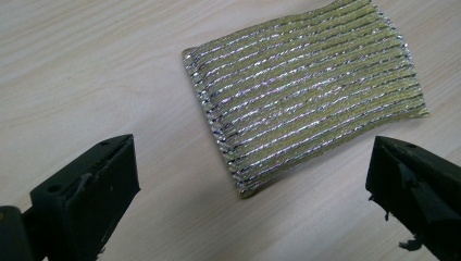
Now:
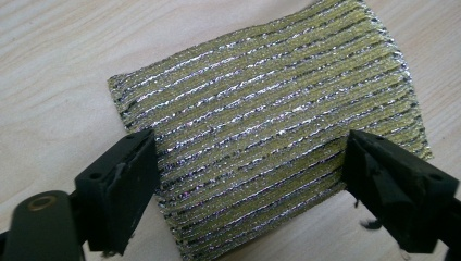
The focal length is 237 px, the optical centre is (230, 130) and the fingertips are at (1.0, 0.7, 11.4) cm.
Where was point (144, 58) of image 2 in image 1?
[211, 36]
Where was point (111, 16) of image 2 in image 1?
[187, 7]
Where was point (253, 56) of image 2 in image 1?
[294, 33]
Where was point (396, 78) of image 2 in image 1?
[399, 52]
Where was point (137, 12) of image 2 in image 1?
[206, 5]
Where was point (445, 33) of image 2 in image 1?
[439, 27]
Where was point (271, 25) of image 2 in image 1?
[305, 15]
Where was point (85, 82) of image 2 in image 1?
[167, 52]
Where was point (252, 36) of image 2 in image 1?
[292, 21]
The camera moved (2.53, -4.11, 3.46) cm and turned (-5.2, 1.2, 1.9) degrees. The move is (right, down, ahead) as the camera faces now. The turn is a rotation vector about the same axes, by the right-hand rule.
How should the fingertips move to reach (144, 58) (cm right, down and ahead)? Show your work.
Same point in image 1: (211, 36)
Lens distortion: small
Corrected for the turn = (211, 36) rotated by (5.2, -1.2, -1.9) degrees = (201, 11)
Parallax in x = 201 − 144 = 57 px
Pixels from centre = 201 − 230 = -29 px
Depth = (focal length × move right − pixels from centre × move ahead) / parallax = (237 × 2.53 − (-29) × 3.46) / 57 = (599.61 − (-100.34)) / 57 = 699.95 / 57 = 12.3 cm
Right of the camera = (x − centre x) × depth / focal length = (144 − 230) × 12.3 / 237 = -4.5 cm
Down from the camera = (y − centre y) × depth / focal length = (58 − 130) × 12.3 / 237 = -3.7 cm
From the fingertips = (right, down, depth) − fingertips = (-4.5, -3.7, 12.3) − (1.0, 0.7, 11.4) = (-5.5, -4.4, 0.9) cm
Between the fingers? no
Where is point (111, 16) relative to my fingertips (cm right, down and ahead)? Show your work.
Same point in image 1: (187, 7)
Lens distortion: small
Corrected for the turn = (187, 7) rotated by (5.2, -1.2, -1.9) degrees = (175, -21)
Parallax in x = 175 − 111 = 64 px
Pixels from centre = 175 − 230 = -55 px
Depth = (focal length × move right − pixels from centre × move ahead) / parallax = (237 × 2.53 − (-55) × 3.46) / 64 = (599.61 − (-190.3)) / 64 = 789.91 / 64 = 12.3 cm
Right of the camera = (x − centre x) × depth / focal length = (111 − 230) × 12.3 / 237 = -6.2 cm
Down from the camera = (y − centre y) × depth / focal length = (16 − 130) × 12.3 / 237 = -5.9 cm
From the fingertips = (right, down, depth) − fingertips = (-6.2, -5.9, 12.3) − (1.0, 0.7, 11.4) = (-7.2, -6.6, 0.9) cm
Between the fingers? no
